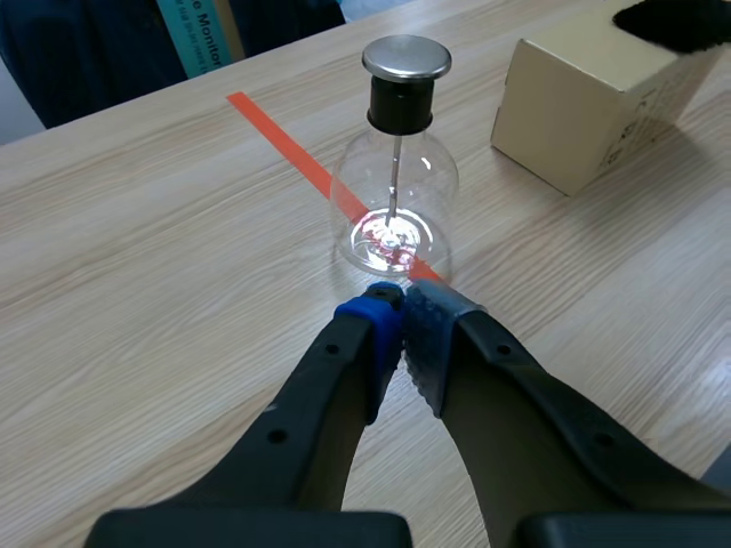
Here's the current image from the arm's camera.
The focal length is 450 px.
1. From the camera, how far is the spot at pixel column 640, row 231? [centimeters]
About 36.9 cm.
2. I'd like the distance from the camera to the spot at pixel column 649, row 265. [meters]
Roughly 0.348 m from the viewpoint.
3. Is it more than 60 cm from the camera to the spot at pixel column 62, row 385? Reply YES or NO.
NO.
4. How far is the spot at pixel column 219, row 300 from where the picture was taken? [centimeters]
Estimated at 33.2 cm.
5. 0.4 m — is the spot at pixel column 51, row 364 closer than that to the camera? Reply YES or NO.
YES.
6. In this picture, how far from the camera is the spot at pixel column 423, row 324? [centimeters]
I'd estimate 11.6 cm.
